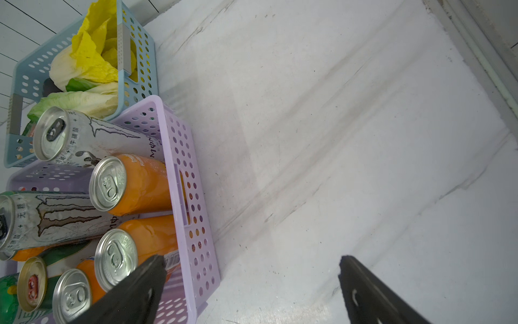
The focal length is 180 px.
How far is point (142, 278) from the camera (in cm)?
7.8
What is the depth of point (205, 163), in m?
0.290
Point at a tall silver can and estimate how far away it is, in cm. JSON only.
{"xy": [92, 139], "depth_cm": 19.4}
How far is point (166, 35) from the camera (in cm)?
36.5
